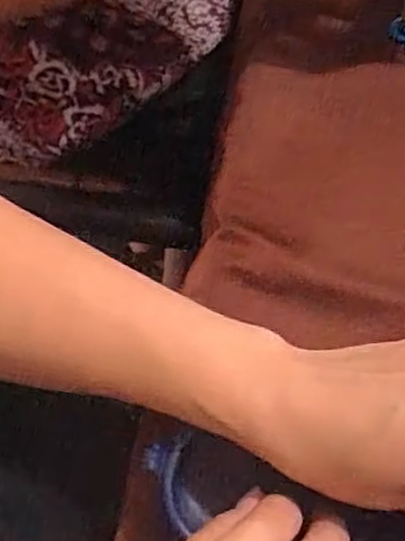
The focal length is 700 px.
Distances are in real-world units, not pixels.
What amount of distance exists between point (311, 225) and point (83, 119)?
0.227 metres

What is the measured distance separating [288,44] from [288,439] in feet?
0.943

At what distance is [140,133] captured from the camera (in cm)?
57.4

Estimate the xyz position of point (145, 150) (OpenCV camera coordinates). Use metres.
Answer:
(-0.047, -0.100, 0.591)

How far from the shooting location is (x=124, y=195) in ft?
2.104

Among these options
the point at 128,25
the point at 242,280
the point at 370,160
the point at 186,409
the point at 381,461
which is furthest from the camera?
the point at 128,25

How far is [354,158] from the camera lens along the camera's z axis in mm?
453

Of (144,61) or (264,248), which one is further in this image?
(144,61)

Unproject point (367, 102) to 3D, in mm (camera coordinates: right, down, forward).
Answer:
(108, -110, 472)

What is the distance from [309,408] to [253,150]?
8.47 inches

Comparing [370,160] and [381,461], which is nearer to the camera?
[381,461]

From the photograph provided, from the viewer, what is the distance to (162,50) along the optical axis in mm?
574

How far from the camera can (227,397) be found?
0.305 m

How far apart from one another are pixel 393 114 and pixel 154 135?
0.194 m

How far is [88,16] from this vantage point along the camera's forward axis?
21.49 inches

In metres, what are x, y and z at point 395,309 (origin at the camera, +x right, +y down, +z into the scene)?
(0.112, 0.023, 0.410)

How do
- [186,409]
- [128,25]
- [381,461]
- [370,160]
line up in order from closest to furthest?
1. [381,461]
2. [186,409]
3. [370,160]
4. [128,25]

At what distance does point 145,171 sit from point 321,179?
211mm

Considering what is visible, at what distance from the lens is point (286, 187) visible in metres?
0.436

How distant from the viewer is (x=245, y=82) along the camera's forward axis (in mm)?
469

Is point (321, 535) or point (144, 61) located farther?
point (144, 61)

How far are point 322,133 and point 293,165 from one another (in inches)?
1.27

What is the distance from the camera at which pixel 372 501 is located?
0.969ft
